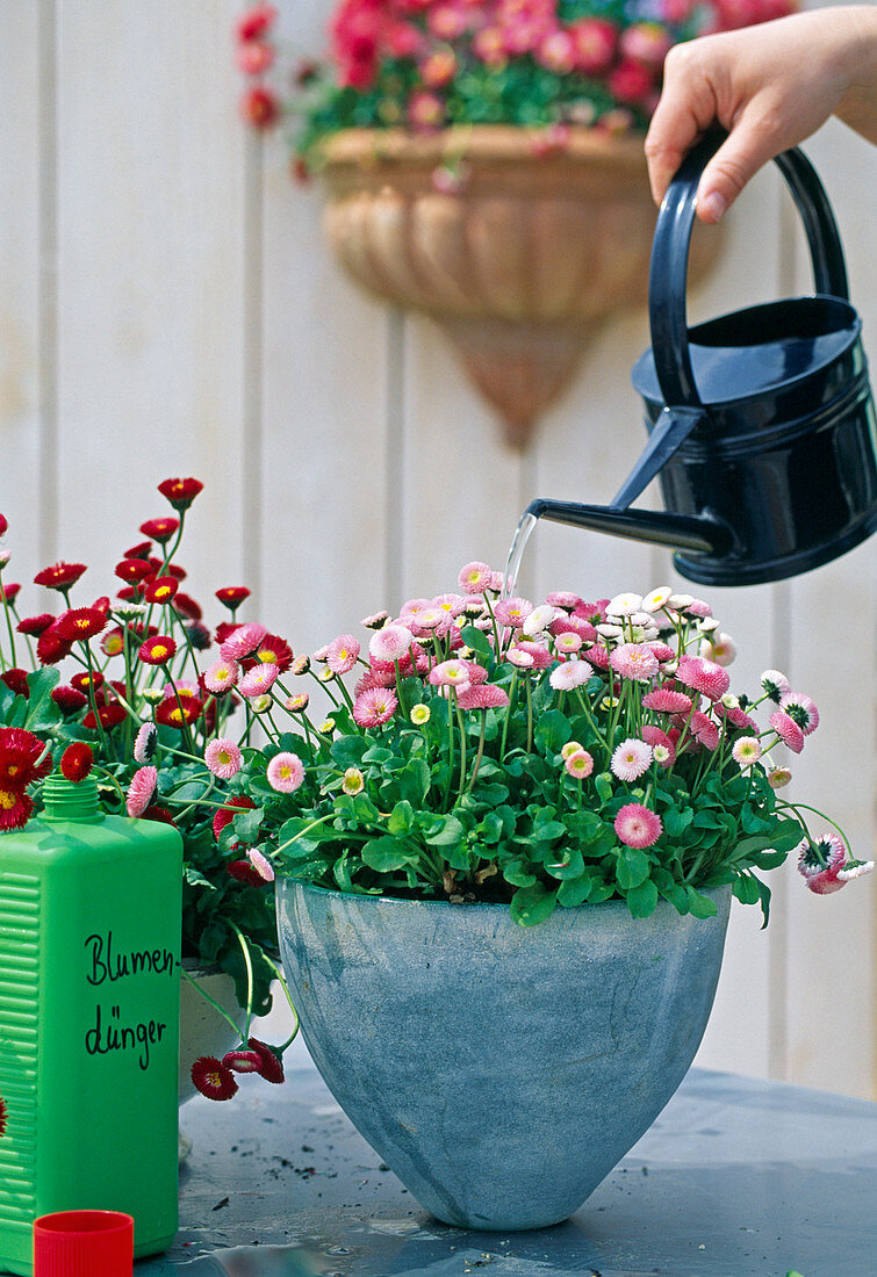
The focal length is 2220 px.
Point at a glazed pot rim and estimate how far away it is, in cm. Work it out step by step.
Position in the image: (484, 906)
Opposite edges: (278, 897), (719, 897)
Size in the image = 719 − 278 = 441 px
Actual size ≈ 21.2 cm
Distance = focal length × actual size ÷ size in the image = 2220 × 21.2 ÷ 441 = 106.7 cm
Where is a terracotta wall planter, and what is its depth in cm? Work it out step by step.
Position in the image: (498, 244)
Opposite edges: (322, 171), (695, 279)
Size in the image = √((695 − 322)² + (279 − 171)²) = 388 px
Actual size ≈ 36.0 cm
Distance = focal length × actual size ÷ size in the image = 2220 × 36.0 ÷ 388 = 206.0 cm
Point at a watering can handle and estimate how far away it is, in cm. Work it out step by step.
Position in the image: (678, 246)
Opposite edges: (653, 354), (810, 163)
Size in the image = √((810 − 653)² + (354 − 163)²) = 247 px
Actual size ≈ 14.0 cm
Distance = focal length × actual size ÷ size in the image = 2220 × 14.0 ÷ 247 = 125.8 cm
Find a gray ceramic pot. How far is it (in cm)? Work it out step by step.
Position in the image: (500, 1037)
Opposite edges: (301, 1018), (691, 1057)
Size in the image = √((691 − 301)² + (1057 − 1018)²) = 392 px
Actual size ≈ 18.5 cm
Distance = focal length × actual size ÷ size in the image = 2220 × 18.5 ÷ 392 = 104.8 cm
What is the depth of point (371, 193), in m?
2.090
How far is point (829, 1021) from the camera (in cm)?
221.2
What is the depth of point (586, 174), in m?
2.024
